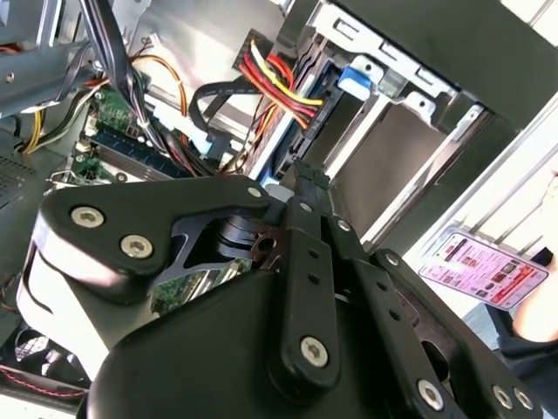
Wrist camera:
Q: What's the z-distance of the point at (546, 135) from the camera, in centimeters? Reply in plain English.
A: The distance between the lens and the point at (546, 135) is 35.5 cm.
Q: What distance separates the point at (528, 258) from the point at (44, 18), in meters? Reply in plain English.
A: The point at (44, 18) lies at a distance from the point at (528, 258) of about 0.543 m.
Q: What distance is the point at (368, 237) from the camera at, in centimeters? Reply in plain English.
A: Measured from the camera, the point at (368, 237) is 21.4 cm away.
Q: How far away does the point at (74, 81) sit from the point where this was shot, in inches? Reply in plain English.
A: The estimated depth of the point at (74, 81) from the camera is 9.7 in.
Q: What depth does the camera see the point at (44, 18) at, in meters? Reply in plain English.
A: From the viewpoint of this photo, the point at (44, 18) is 0.200 m away.
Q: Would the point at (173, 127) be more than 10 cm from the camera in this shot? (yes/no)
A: yes
